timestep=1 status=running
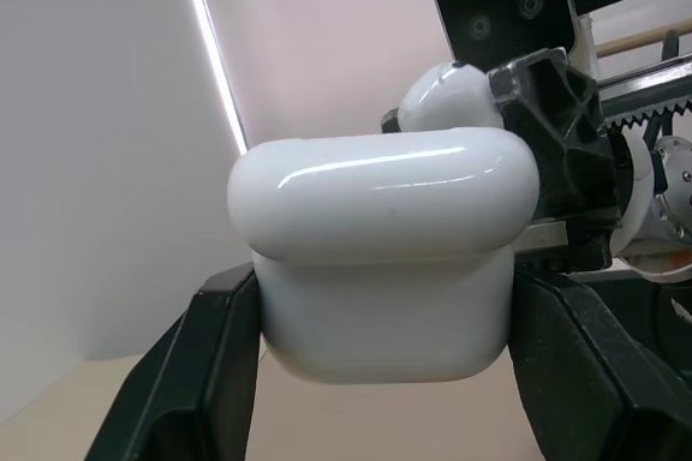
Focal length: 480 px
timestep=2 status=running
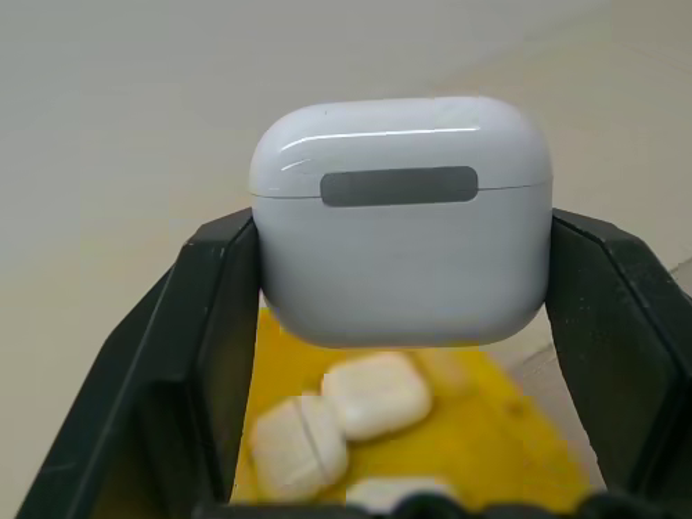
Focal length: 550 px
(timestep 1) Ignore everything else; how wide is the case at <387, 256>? 1.9 inches.
